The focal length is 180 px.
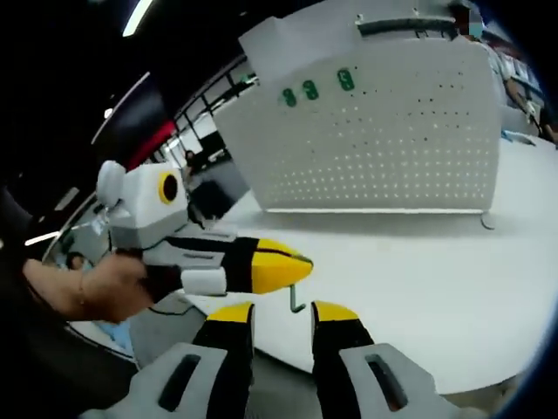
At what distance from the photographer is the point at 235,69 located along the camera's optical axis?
2919 mm

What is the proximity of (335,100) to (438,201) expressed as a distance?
31.5 centimetres

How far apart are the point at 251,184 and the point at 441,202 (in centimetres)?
55.2

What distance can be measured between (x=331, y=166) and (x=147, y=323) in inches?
28.73

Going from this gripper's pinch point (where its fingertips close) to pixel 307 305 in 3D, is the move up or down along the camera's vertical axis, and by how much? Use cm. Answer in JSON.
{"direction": "down", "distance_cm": 10.8}

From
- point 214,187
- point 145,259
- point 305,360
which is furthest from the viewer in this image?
point 214,187

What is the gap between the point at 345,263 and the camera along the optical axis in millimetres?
351

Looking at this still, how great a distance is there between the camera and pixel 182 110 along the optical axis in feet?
13.472

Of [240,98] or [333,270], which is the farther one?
[240,98]

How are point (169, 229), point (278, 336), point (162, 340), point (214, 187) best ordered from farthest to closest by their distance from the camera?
point (214, 187)
point (162, 340)
point (278, 336)
point (169, 229)

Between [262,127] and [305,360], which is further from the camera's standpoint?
[262,127]

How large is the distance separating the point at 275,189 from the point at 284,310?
0.355 m

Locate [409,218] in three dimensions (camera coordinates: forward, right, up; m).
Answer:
(0.358, 0.295, -0.005)

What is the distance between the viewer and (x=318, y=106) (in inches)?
12.85

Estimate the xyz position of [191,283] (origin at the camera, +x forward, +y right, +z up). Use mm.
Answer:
(108, -61, -45)

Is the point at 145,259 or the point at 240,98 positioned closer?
the point at 145,259

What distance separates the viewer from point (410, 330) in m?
0.187

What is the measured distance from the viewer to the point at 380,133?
0.980 feet

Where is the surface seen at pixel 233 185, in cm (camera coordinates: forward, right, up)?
(259.2, -71.3, 44.7)

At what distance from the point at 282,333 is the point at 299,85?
0.479 m

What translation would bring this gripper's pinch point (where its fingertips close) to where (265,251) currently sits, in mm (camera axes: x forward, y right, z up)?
(22, -25, 26)

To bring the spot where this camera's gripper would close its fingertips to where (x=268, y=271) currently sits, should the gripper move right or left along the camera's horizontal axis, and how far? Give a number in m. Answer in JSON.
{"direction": "left", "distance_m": 0.021}

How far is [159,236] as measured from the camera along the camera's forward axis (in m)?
0.126

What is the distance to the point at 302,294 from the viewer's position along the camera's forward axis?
13.15 inches

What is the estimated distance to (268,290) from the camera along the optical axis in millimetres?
127

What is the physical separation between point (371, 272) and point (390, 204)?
0.183 meters

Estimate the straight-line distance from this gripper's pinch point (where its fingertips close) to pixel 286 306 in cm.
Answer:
23.0
